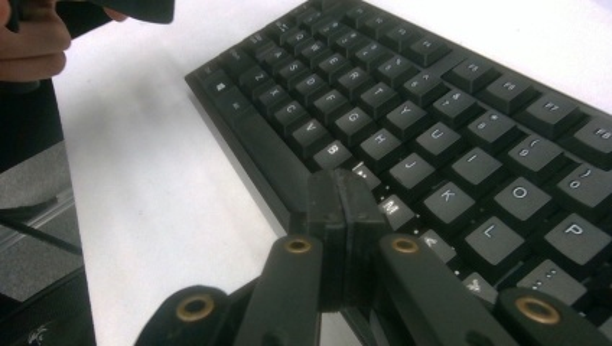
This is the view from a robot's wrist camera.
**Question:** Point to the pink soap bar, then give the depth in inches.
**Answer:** Pink soap bar not found

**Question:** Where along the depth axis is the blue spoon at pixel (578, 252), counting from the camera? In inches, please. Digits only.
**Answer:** Not visible

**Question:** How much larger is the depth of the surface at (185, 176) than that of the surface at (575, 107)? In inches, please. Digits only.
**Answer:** 2.3

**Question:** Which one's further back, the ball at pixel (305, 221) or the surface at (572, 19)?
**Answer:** Not in frame

